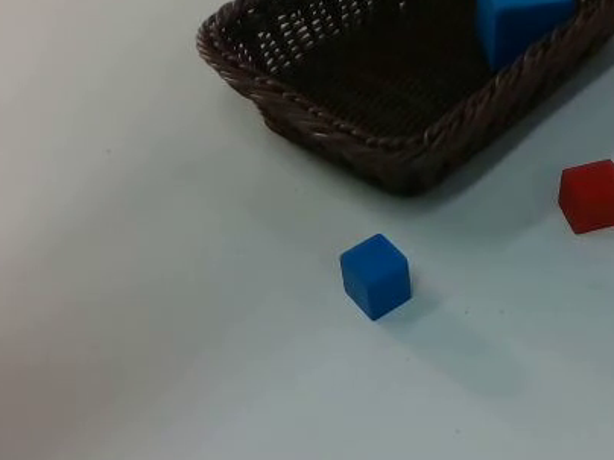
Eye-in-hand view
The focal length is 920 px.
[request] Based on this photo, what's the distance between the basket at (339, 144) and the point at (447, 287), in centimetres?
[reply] 10.0 centimetres
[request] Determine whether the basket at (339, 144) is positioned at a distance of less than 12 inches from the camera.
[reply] no
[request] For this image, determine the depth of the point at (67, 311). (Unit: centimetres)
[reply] 52.9 centimetres
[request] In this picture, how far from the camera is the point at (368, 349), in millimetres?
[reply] 485 millimetres
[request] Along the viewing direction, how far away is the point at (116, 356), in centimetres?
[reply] 50.2 centimetres
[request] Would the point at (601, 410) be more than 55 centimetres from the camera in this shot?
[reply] no
